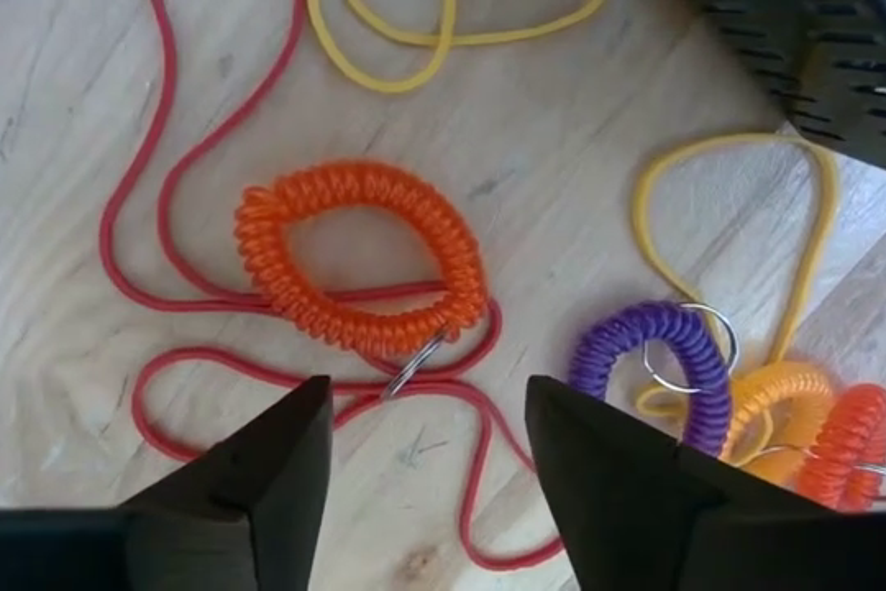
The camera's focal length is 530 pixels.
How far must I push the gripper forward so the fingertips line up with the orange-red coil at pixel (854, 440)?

1.5 inches

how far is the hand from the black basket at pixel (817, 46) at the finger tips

3.7 inches

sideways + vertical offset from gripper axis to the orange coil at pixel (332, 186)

left by 0.8 inches, up by 1.6 inches

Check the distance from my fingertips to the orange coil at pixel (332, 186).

1.9 inches

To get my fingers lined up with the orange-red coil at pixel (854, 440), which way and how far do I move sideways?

right by 5.2 inches

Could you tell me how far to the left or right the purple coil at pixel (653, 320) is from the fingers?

right by 2.4 inches

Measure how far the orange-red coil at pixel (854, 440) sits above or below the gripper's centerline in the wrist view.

down by 1.5 inches

